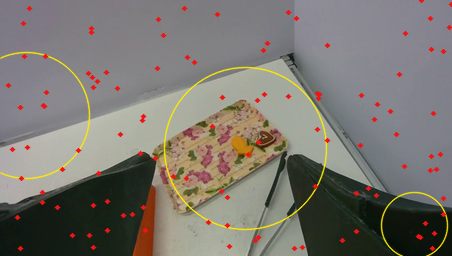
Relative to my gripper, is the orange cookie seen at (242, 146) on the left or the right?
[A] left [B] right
B
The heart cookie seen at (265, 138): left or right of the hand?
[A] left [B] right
B
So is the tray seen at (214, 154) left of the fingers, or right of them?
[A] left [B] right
A
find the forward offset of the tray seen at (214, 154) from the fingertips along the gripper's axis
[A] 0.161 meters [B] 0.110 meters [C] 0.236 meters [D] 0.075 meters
C
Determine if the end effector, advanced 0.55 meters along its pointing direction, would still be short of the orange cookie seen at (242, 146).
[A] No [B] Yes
A
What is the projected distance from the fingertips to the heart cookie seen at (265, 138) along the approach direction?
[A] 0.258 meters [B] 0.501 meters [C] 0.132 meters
A
